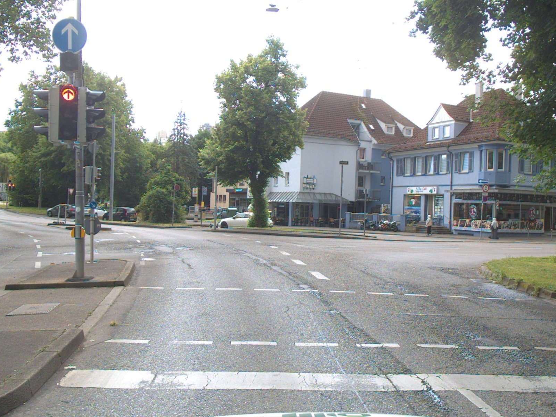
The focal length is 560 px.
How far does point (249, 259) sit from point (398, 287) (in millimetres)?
5968

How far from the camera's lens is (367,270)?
1445cm

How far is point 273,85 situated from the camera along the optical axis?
3555cm

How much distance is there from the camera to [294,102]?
34.8 meters

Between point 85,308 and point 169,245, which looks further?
point 169,245

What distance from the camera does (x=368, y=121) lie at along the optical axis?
2457 inches

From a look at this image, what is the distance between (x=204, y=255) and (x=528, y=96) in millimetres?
11126

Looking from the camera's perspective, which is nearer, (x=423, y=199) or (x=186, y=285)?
(x=186, y=285)

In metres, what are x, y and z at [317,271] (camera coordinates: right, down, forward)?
(0.96, 1.45, 13.45)

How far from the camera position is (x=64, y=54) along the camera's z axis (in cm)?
958

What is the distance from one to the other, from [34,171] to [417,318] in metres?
81.9

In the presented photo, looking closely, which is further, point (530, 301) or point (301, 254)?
point (301, 254)

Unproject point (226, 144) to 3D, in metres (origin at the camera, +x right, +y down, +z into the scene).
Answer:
(-3.20, -3.78, 35.03)

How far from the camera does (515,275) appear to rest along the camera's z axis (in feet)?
41.7

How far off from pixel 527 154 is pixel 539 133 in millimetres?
3857

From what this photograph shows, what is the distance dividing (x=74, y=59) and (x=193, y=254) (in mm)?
8925

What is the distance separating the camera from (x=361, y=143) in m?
59.9

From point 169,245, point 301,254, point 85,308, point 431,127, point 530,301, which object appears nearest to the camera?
point 85,308

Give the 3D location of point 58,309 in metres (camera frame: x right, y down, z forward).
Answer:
(-3.07, 1.36, 8.00)

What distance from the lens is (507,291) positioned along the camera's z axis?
11.4 m

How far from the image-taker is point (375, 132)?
6133 centimetres

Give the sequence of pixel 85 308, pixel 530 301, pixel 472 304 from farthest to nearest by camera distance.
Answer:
pixel 530 301 → pixel 472 304 → pixel 85 308

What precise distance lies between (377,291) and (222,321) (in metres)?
4.09
